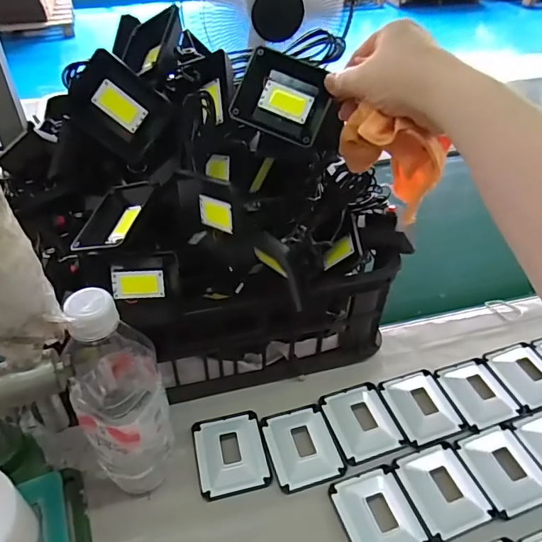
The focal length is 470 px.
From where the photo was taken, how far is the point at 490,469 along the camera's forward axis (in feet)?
1.481

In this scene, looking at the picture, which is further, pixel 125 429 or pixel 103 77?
pixel 103 77

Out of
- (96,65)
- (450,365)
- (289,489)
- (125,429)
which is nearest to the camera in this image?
(125,429)

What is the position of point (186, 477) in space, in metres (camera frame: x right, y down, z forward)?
(-0.081, 0.197, 0.450)

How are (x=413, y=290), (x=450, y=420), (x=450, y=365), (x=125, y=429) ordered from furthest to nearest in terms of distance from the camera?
(x=413, y=290) → (x=450, y=365) → (x=450, y=420) → (x=125, y=429)

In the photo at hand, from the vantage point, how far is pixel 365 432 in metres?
0.479

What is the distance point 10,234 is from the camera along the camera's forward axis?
0.758ft

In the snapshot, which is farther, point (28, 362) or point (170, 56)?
point (170, 56)

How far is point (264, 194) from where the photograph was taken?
496mm

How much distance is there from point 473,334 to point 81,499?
46.8 centimetres

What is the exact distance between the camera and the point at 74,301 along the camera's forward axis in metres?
0.313

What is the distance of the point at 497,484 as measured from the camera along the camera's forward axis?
445 mm

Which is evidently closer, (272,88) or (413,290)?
(272,88)

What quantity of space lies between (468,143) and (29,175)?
1.511 ft

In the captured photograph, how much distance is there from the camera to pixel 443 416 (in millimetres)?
496

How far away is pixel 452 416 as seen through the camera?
0.501 m

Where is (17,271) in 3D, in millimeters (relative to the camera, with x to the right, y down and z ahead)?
(-127, 0, 236)

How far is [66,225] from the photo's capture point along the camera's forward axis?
0.517 m

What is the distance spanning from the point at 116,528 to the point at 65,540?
0.162ft

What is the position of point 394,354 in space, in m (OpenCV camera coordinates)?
(0.150, 0.101, 0.573)

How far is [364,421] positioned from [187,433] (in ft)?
0.597

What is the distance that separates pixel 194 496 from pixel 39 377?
0.228m

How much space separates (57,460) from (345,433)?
290 mm
